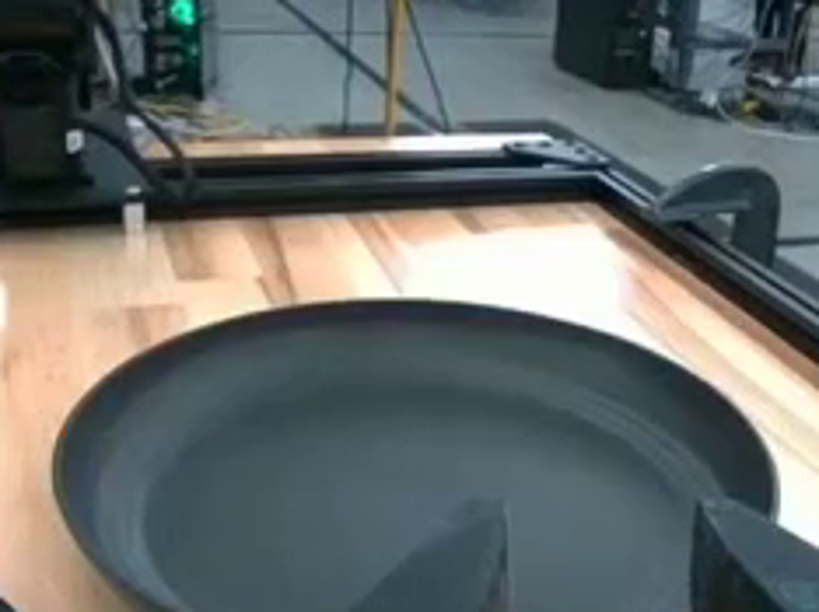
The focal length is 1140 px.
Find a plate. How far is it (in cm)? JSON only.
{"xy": [411, 466], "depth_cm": 44.4}
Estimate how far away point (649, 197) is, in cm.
75.2
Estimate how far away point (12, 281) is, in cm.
59.6
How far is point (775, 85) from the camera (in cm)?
504.7
